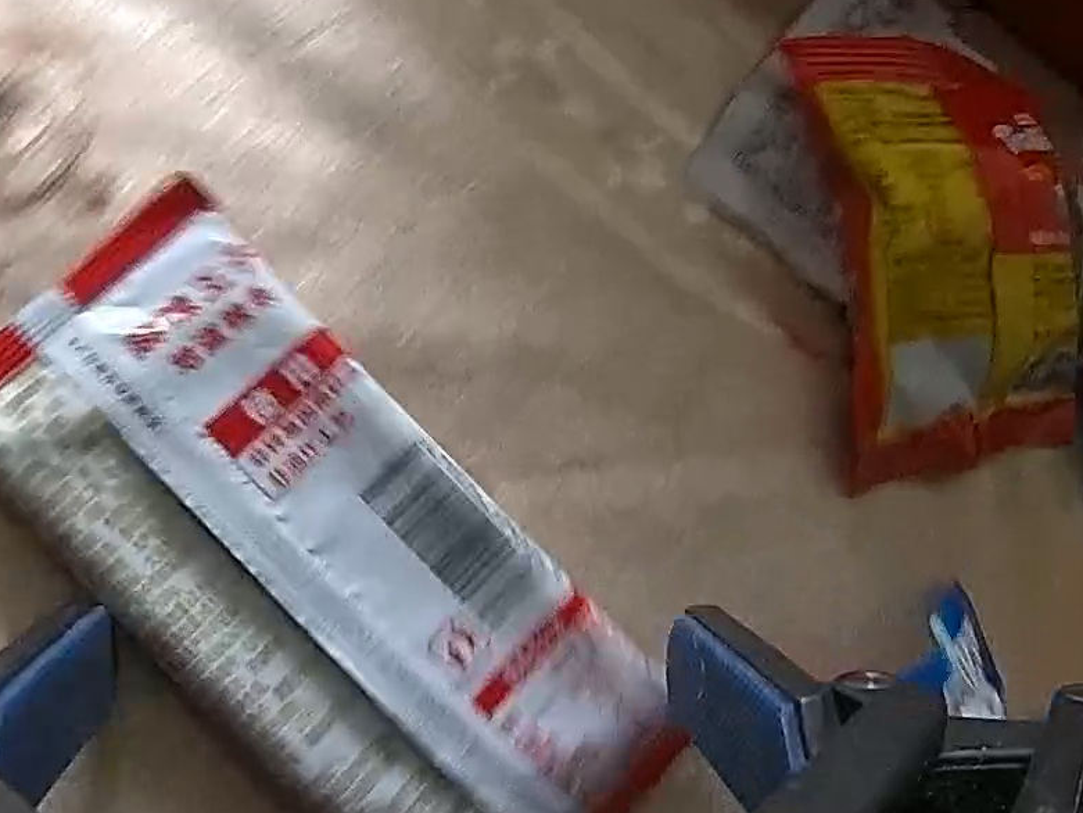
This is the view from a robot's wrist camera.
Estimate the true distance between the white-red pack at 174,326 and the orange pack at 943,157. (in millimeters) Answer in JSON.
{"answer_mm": 155}
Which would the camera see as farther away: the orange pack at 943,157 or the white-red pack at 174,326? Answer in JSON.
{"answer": "orange pack"}
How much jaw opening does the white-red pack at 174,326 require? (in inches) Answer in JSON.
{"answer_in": 1.3}
